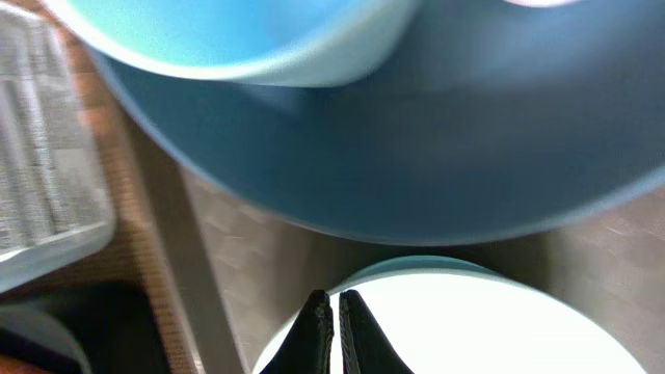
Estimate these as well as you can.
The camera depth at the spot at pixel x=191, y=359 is 16.4 cm.
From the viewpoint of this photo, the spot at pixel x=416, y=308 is 13.3 cm away.
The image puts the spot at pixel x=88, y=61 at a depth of 15.2 cm.
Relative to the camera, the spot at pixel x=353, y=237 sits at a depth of 8.8 cm.
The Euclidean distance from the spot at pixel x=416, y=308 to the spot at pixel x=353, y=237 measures 6.2 cm.
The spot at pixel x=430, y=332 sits 13.5 cm from the camera.
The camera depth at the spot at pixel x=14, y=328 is 17.9 cm.
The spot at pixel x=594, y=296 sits 12.7 cm from the camera.
